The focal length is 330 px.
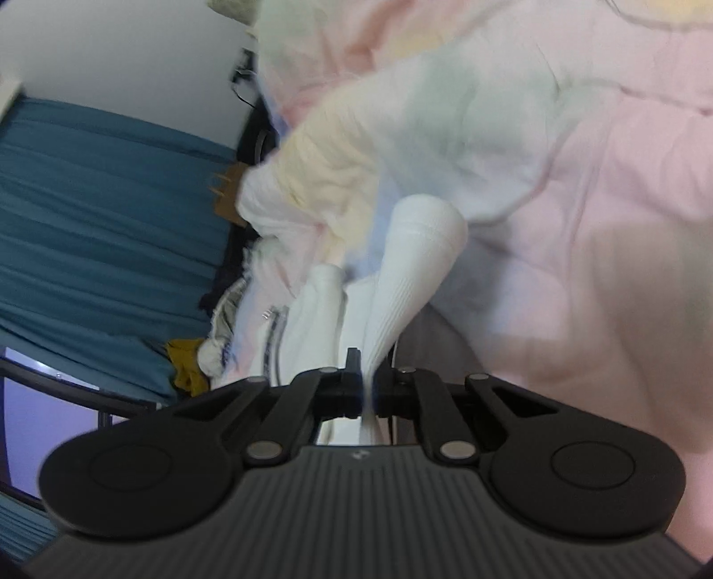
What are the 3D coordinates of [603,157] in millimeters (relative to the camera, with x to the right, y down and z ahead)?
(128, -65, 135)

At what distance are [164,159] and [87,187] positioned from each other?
51.9 centimetres

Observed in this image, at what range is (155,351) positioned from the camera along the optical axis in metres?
1.442

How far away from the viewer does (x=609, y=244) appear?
13.8cm

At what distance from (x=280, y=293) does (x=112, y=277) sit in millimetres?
1483

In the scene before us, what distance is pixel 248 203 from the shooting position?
0.694m

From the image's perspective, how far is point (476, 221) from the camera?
24.2 centimetres

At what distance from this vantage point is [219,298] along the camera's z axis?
1364 mm

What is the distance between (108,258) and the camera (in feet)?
4.621

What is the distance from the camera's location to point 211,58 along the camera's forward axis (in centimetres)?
117.9

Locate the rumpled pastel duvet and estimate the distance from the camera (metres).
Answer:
(579,178), 0.152 metres

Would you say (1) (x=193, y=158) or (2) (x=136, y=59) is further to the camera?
(1) (x=193, y=158)

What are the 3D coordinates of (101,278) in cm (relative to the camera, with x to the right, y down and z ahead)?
(-139.1, -0.4, 136.6)

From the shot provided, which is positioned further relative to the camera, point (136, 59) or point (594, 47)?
point (136, 59)

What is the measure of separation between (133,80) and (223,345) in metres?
1.509

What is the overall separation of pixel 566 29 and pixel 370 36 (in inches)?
13.37

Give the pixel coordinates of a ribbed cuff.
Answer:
(415, 267)

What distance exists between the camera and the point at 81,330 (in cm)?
122.4

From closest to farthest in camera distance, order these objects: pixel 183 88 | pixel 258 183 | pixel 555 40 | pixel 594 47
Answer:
pixel 594 47 < pixel 555 40 < pixel 258 183 < pixel 183 88
